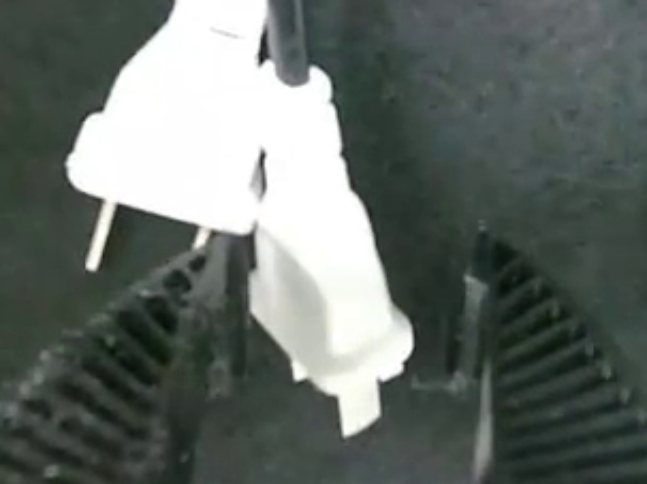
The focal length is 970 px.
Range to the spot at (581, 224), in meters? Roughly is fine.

0.14 m

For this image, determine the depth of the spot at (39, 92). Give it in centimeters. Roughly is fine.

13 cm

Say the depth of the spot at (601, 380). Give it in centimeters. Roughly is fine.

10 cm

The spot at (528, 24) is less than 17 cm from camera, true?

yes

